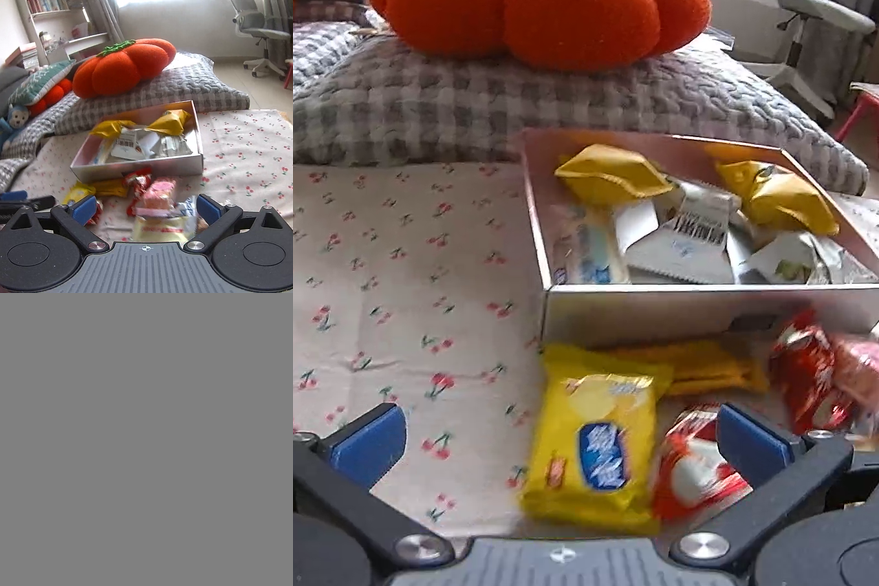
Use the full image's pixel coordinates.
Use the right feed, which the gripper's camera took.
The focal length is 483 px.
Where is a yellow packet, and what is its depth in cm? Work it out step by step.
Location: (597, 443)
Opposite edges: (536, 430), (655, 448)
Apparent size = sqrt((655 - 536)^2 + (448 - 430)^2) = 120 px
Physical size: about 5.4 cm
Depth = focal length * physical size / apparent size = 483 * 5.4 / 120 = 21.7 cm
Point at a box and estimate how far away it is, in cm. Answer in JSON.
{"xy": [721, 302], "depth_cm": 25.5}
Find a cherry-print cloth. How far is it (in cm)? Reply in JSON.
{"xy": [306, 308], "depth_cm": 27.4}
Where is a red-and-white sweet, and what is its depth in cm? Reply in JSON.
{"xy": [694, 470], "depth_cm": 19.2}
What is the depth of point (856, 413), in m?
0.237
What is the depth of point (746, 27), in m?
2.008
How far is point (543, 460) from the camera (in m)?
0.202
